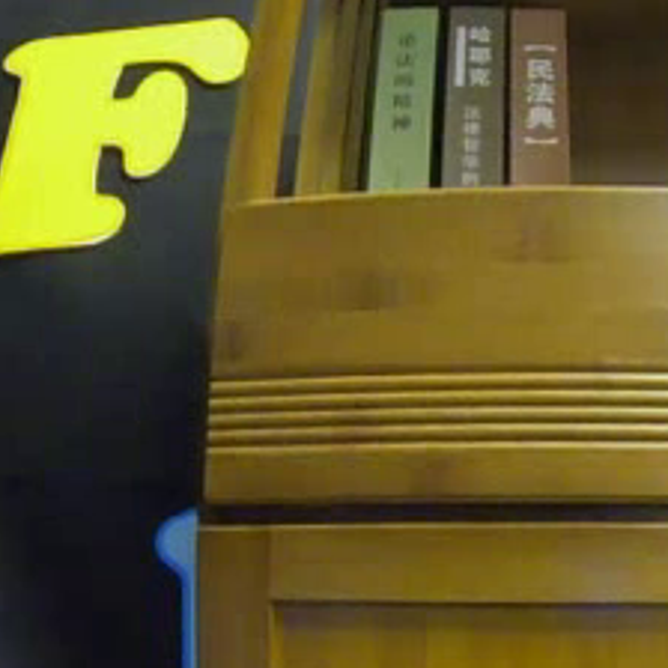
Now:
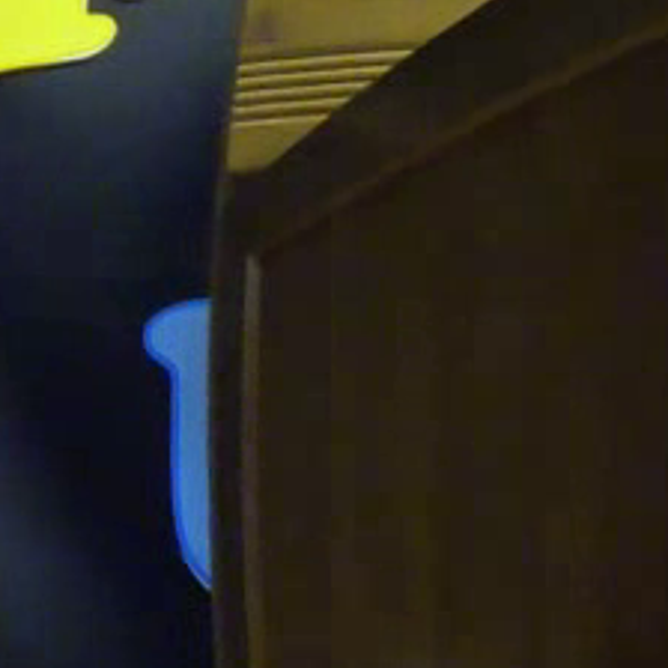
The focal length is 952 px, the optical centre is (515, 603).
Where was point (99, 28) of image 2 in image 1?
[108, 211]
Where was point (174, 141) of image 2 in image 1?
[182, 338]
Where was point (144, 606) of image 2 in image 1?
out of view
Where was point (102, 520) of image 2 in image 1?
out of view
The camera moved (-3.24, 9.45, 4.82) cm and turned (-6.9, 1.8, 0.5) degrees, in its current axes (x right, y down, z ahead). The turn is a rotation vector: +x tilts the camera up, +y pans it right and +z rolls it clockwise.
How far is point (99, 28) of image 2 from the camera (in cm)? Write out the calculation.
Match in image 1: (108, 211)
Lens distortion: too large to triangulate
Depth by eye ≈ 68.5 cm
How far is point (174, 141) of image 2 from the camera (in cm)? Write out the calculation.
Match in image 1: (182, 338)
Lens distortion: too large to triangulate
Depth by eye ≈ 71.5 cm
